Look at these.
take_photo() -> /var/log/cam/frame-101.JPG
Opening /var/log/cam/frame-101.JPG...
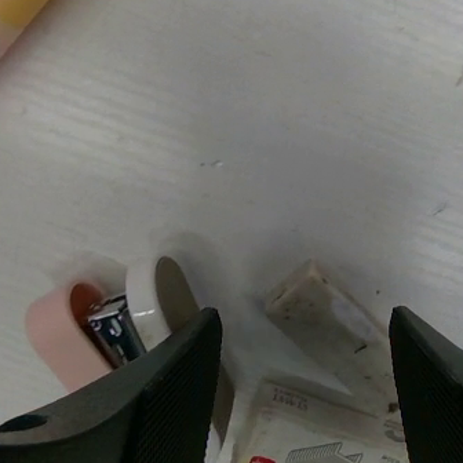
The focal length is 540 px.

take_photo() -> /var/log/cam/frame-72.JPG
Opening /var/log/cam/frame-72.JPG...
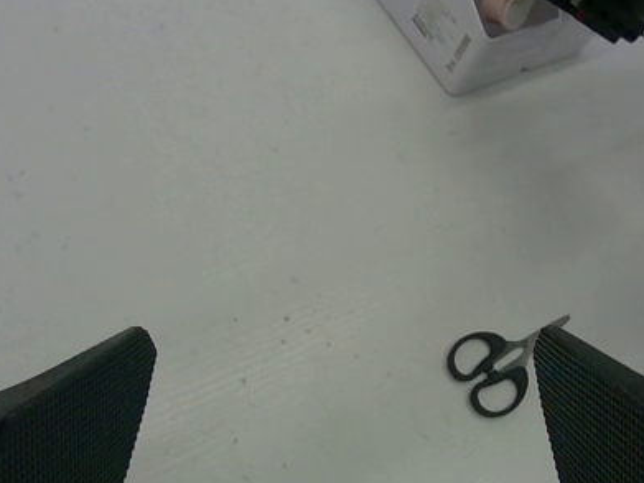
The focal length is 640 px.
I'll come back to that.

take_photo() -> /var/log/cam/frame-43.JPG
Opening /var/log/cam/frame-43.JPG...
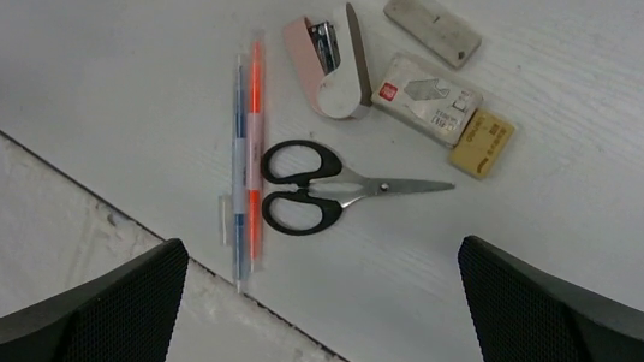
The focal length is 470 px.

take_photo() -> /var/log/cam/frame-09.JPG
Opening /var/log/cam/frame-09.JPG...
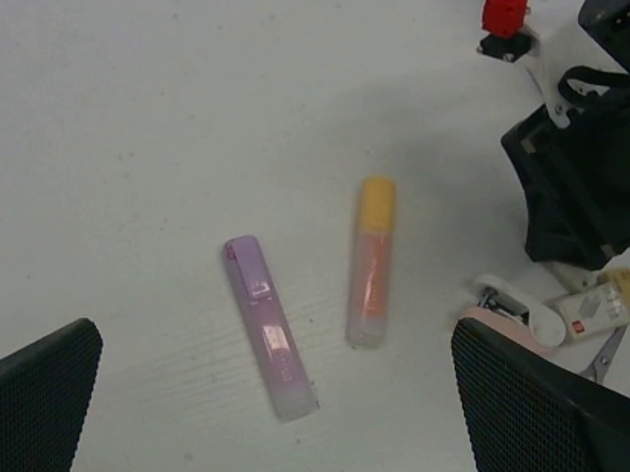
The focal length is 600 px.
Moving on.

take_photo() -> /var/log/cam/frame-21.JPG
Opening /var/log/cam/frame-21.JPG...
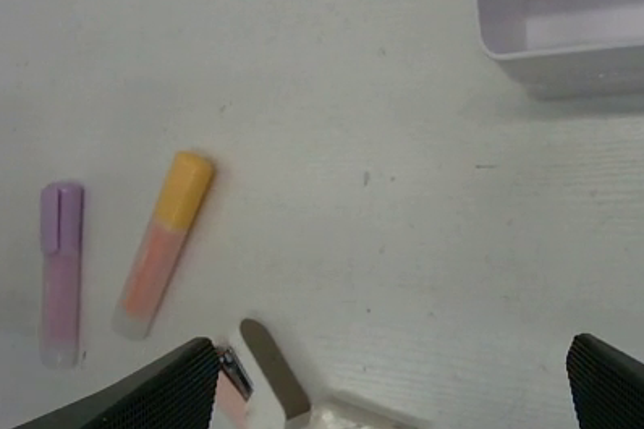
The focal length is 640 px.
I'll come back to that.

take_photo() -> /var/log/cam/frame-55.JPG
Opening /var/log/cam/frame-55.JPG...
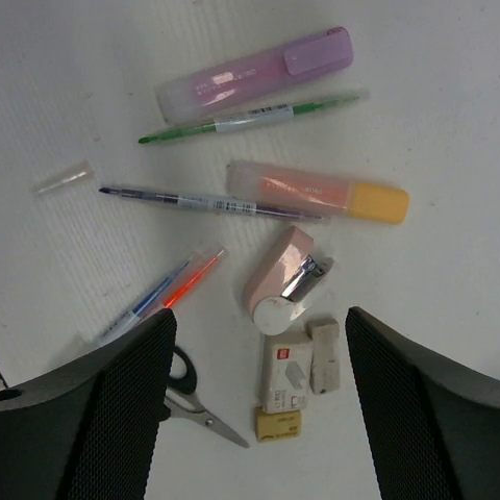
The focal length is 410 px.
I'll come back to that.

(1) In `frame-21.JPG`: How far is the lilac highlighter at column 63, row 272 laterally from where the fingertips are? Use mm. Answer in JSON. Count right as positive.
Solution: {"right_mm": -210}
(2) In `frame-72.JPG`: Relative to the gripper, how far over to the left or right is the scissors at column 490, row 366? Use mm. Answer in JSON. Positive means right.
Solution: {"right_mm": 92}
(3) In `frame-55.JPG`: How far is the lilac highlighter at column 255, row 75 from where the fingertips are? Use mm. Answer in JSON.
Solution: {"answer_mm": 147}
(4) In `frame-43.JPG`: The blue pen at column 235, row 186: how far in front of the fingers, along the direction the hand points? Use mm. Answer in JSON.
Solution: {"answer_mm": 109}
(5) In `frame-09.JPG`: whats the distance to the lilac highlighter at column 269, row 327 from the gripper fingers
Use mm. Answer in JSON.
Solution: {"answer_mm": 220}
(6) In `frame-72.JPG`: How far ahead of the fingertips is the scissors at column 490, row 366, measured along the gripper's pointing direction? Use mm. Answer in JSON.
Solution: {"answer_mm": 163}
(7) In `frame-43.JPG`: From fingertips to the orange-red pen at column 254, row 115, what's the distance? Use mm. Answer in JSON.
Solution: {"answer_mm": 164}
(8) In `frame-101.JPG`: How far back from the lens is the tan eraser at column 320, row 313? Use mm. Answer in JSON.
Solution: {"answer_mm": 157}
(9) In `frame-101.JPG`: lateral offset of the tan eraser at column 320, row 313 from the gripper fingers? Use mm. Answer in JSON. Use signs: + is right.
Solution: {"right_mm": 4}
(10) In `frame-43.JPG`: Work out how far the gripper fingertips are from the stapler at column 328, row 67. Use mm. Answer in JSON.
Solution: {"answer_mm": 139}
